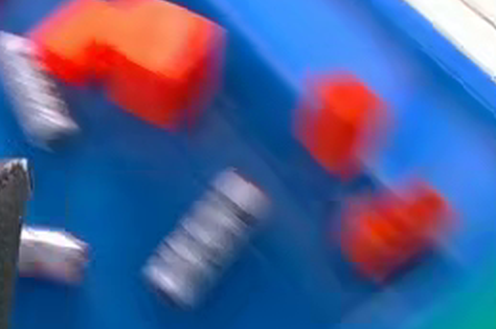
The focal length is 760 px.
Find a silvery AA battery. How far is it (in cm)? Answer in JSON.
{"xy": [202, 245], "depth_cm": 22.9}
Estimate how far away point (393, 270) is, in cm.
22.9
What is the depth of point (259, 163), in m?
0.253
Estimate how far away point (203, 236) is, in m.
0.232
